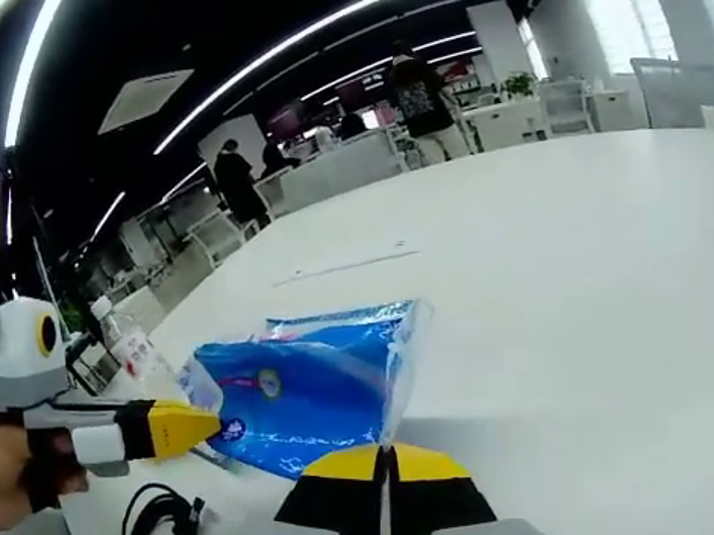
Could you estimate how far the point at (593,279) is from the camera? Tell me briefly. The range from the camera to the point at (593,279) is 23.8cm.
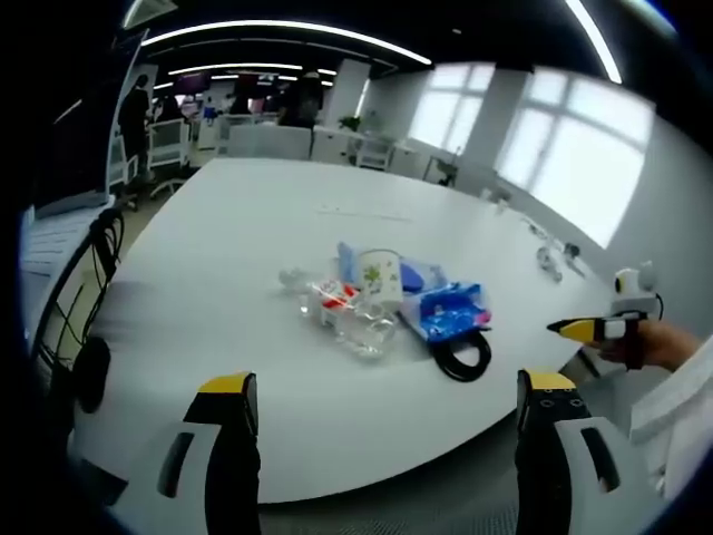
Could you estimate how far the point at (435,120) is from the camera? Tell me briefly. The range from the camera to the point at (435,120) is 342.3cm.
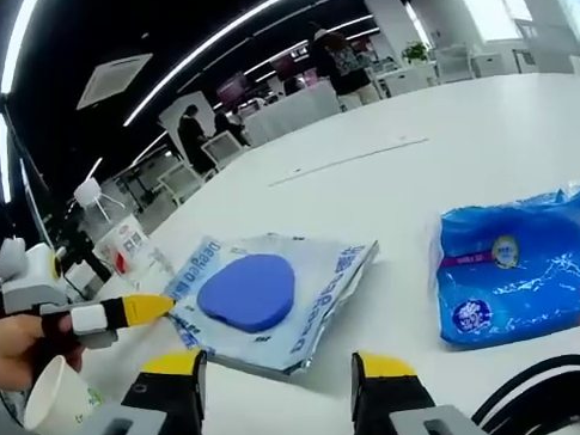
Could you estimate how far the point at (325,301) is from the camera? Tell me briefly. The range from the camera to the point at (325,301) is 13.7cm.
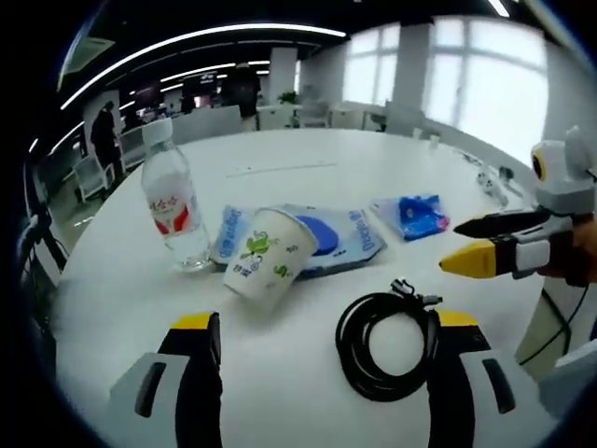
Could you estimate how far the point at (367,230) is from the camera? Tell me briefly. The range from the camera to the point at (367,230) is 26.5cm.
